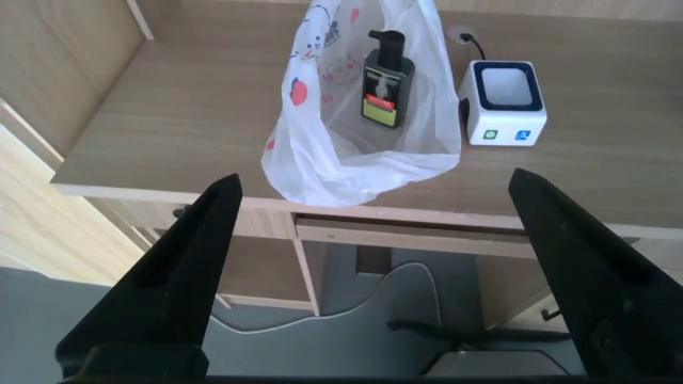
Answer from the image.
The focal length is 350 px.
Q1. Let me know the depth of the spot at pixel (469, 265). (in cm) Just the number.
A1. 117.4

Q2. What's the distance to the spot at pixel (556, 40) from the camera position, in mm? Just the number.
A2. 665

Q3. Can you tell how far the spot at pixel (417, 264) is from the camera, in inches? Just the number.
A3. 46.3

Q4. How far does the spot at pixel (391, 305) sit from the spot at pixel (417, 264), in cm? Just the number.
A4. 16.8

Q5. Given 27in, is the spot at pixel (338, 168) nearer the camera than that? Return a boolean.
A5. true

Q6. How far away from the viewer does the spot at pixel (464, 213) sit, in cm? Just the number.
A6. 45.3

